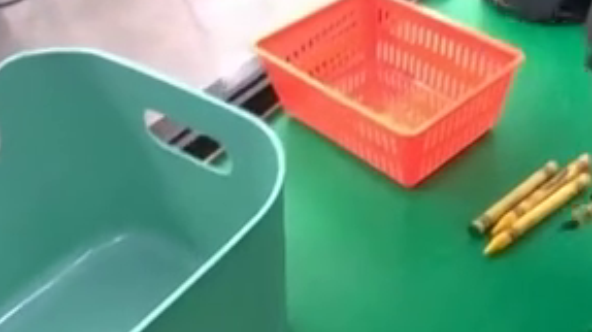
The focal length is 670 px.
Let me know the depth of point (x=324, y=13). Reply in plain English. Approximately 49.8cm.
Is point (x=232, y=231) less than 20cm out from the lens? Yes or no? No
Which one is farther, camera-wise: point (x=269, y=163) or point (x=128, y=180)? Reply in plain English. That's point (x=128, y=180).
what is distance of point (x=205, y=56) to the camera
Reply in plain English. 226.6cm from the camera.
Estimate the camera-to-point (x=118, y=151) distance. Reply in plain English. About 38.8cm.
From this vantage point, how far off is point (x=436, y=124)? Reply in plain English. Approximately 39.8cm.
